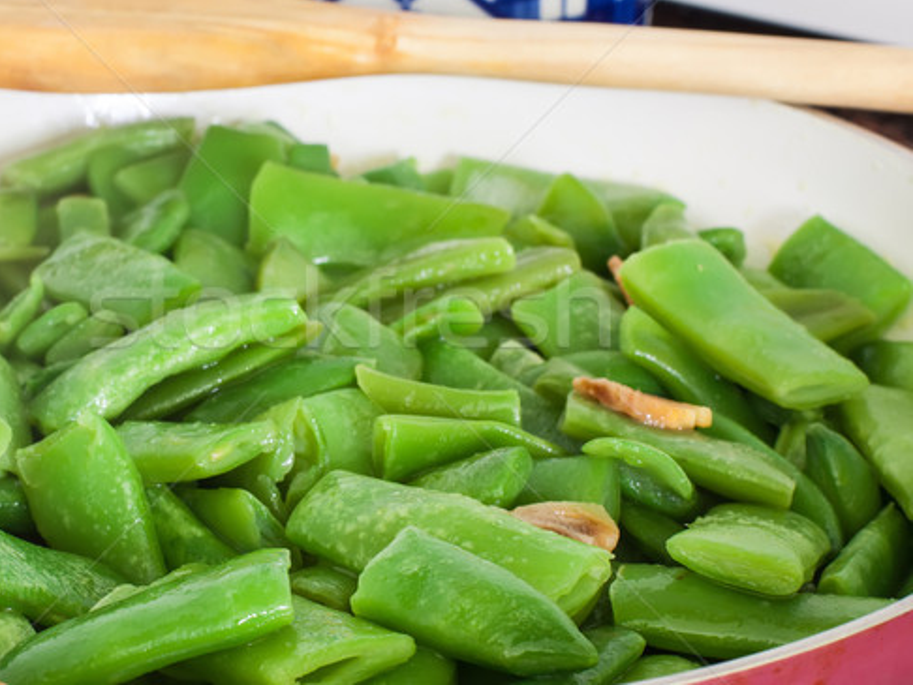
depth reading for the green vegetable located at (446, 517): 29.6 centimetres
max dimension of the green vegetable located at (446, 517): 4.8 centimetres
